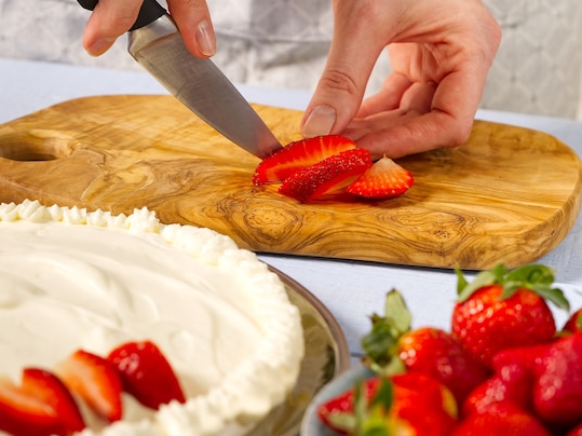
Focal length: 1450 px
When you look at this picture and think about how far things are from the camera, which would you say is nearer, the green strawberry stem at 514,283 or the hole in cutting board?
the green strawberry stem
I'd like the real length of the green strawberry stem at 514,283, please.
3.6cm
